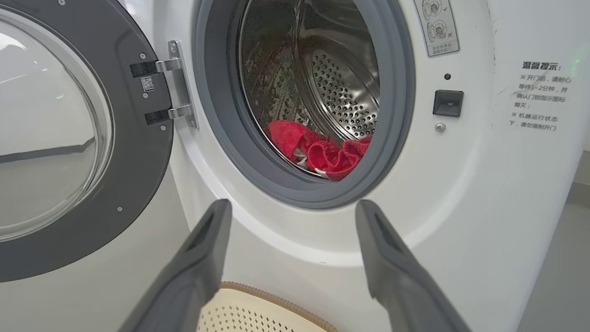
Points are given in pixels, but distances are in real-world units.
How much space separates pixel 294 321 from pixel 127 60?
43.7 cm

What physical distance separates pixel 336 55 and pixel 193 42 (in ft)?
0.92

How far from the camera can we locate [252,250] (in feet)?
1.66

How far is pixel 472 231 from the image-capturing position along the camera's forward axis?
0.27 m

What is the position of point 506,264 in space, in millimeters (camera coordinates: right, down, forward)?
(173, 80, 260)

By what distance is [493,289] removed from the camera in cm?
27.6

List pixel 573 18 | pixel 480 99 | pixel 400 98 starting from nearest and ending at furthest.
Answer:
1. pixel 573 18
2. pixel 480 99
3. pixel 400 98

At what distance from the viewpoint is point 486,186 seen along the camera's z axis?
247mm

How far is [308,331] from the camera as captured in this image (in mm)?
446

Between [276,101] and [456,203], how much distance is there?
1.252ft

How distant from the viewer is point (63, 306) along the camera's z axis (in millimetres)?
646

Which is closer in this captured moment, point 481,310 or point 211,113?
point 481,310

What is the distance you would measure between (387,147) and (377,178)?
0.04 meters

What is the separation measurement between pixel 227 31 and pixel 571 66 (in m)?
0.38

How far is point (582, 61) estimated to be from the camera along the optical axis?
18.3 cm

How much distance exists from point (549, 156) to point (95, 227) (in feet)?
1.78

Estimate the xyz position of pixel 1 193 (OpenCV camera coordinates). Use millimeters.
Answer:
(-381, 37, 382)

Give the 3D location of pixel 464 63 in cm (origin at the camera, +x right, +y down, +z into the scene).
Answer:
(12.8, -7.8, 23.7)

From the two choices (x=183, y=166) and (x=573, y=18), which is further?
(x=183, y=166)

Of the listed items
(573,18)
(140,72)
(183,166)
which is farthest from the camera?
(183,166)

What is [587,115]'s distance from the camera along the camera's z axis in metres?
0.19

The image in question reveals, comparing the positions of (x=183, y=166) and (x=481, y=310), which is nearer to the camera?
(x=481, y=310)

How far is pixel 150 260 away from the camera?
75.7 centimetres
